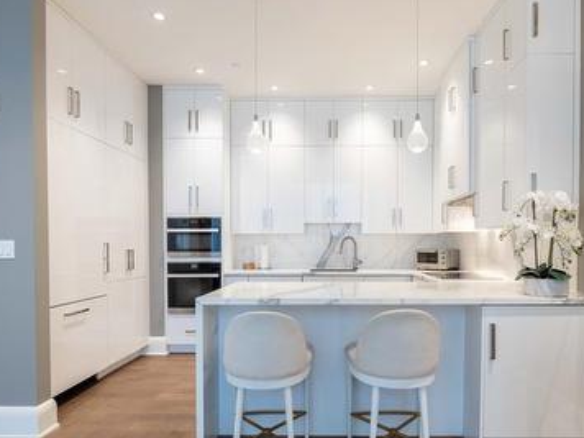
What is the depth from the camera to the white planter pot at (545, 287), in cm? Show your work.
Opposite edges: (521, 287), (570, 288)
Physical size parallel to the image plane ~ 27.9 cm
Size in the image = sqrt((570 - 521)**2 + (288 - 287)**2) = 49 px
Focal length ~ 420 px
Depth = focal length * physical size / size in the image = 420 * 27.9 / 49 = 239.1 cm
